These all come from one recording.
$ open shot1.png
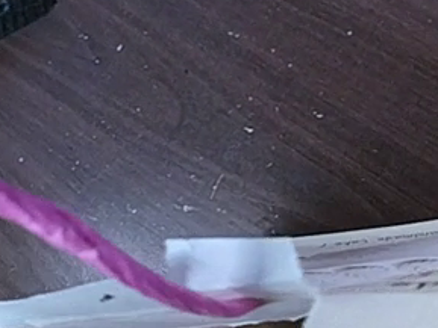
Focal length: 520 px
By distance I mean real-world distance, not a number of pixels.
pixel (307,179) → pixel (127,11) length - 187mm
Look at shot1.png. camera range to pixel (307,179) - 329mm
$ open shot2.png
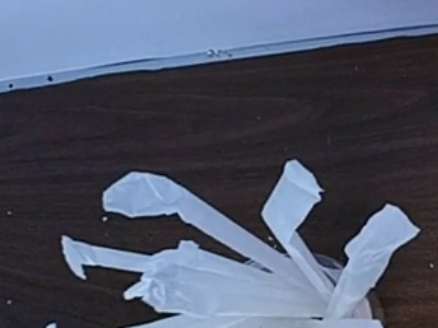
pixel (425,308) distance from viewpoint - 301mm
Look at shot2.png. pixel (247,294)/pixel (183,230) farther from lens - pixel (183,230)
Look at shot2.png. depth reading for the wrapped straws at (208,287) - 134mm
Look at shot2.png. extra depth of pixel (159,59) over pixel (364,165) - 103mm
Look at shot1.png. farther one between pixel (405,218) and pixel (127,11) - pixel (127,11)
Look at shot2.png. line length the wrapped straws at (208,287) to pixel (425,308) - 222mm
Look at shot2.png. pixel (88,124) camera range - 455mm
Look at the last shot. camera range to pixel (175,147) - 412mm
